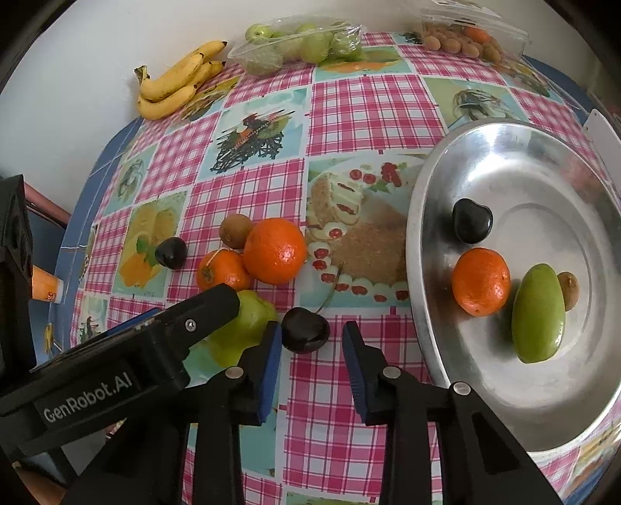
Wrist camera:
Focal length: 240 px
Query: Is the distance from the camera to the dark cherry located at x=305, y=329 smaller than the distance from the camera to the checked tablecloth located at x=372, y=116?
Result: Yep.
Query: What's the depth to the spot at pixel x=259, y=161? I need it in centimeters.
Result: That's 19.8cm.
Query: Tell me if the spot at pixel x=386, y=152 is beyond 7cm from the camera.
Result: Yep.
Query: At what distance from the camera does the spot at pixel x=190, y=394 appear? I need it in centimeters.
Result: The spot at pixel x=190, y=394 sits about 6.6cm away.
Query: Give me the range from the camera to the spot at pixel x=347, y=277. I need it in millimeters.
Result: Somewhere near 146mm.
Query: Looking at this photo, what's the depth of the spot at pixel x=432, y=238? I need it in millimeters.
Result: About 120mm from the camera.
